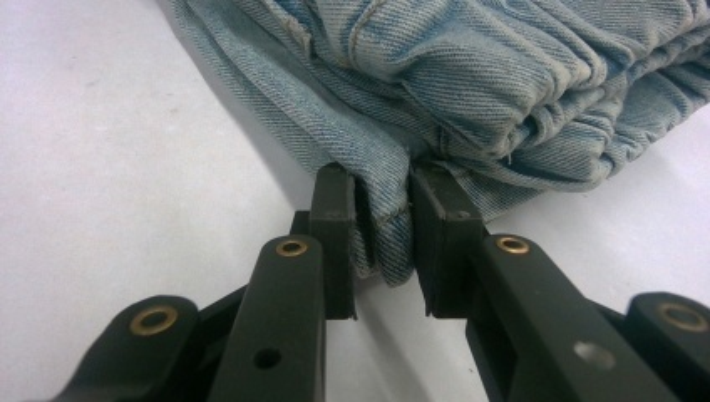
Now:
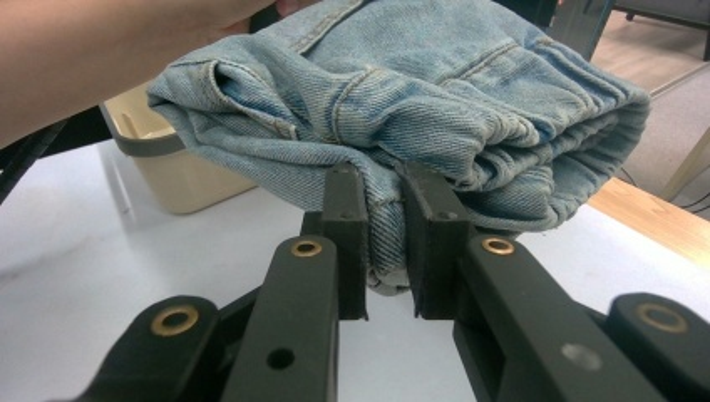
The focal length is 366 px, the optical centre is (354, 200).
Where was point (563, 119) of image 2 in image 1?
moved
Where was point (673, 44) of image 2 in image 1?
out of view
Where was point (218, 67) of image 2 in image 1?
out of view
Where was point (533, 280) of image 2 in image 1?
on the gripper
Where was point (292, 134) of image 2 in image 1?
moved
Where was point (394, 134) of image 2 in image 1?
moved
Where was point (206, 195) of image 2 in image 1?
out of view
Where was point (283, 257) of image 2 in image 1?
on the gripper
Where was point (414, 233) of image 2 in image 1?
on the gripper
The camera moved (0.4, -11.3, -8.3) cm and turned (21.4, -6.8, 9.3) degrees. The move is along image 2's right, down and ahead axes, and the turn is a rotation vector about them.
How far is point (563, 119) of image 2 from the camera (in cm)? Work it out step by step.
In image 1: it moved, so can't triangulate
Estimated depth ≈ 11.9 cm
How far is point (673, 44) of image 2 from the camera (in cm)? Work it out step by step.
In image 1: out of view, so can't triangulate
Estimated depth ≈ 269.0 cm
